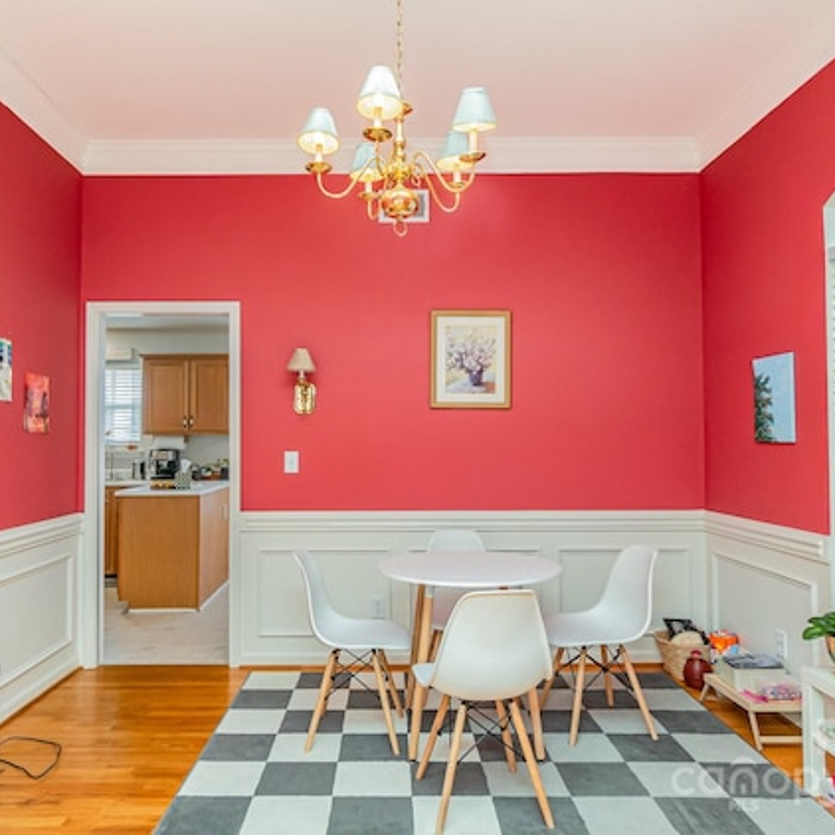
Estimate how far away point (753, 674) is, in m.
2.927
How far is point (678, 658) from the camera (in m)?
3.510
